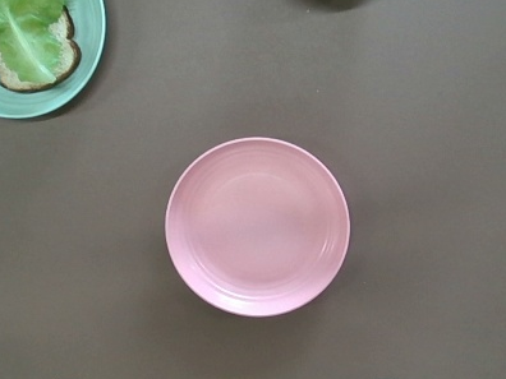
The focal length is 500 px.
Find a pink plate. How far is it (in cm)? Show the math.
Position in the image: (257, 220)
Edge pixels: (166, 227), (349, 227)
Apparent size = 349 - 166 = 183 px
Actual size ≈ 19.6 cm
Distance = focal length × actual size / apparent size = 500 × 19.6 / 183 = 53.6 cm
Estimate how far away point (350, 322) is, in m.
0.572
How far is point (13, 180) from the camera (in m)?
0.553
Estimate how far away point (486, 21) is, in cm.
50.9
